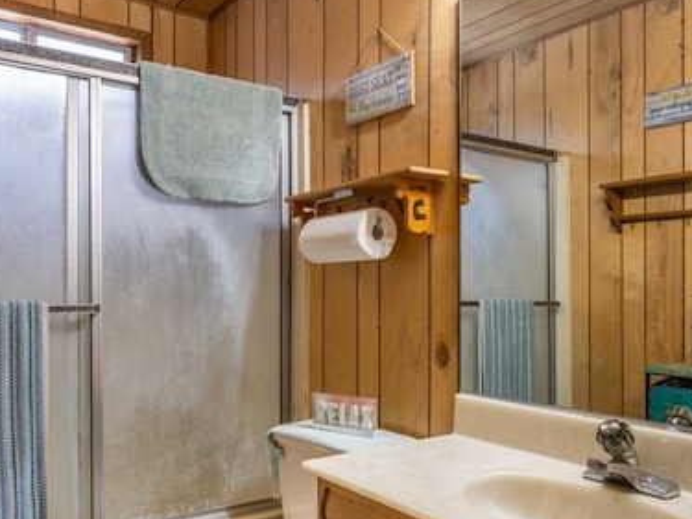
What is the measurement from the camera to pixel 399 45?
191 centimetres

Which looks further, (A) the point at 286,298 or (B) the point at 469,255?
(A) the point at 286,298

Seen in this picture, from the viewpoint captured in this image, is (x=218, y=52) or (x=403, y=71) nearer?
(x=403, y=71)

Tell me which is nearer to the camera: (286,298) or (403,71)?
(403,71)

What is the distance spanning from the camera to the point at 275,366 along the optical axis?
7.17ft

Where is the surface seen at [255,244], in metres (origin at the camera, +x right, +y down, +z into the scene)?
(-0.33, -0.05, 2.16)

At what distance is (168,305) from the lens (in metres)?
1.95

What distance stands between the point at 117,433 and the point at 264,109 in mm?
1203

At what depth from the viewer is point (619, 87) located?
56.4 inches

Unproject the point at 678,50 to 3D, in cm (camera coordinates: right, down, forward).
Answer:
(66, -41, 133)

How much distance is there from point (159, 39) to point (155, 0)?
6.3 inches

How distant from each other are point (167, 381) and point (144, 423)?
0.15 metres

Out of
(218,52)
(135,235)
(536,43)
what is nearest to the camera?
(536,43)

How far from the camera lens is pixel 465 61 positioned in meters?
1.71

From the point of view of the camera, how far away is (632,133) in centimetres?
141

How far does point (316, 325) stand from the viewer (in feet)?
7.16

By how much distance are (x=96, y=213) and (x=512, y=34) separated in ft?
4.15

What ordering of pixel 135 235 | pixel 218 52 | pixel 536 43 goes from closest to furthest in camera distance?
pixel 536 43 < pixel 135 235 < pixel 218 52

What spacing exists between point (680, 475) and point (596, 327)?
0.36m

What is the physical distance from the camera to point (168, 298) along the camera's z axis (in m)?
1.95

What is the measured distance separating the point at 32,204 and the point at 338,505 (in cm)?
122

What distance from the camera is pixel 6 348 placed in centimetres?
158

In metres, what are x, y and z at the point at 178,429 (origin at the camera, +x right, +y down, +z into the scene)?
(-0.56, 0.57, 1.94)
